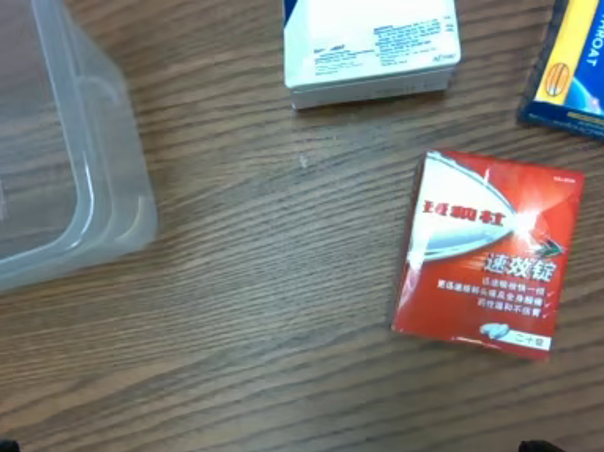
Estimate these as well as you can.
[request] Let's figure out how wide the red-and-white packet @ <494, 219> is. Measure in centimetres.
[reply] approx. 7.0 centimetres
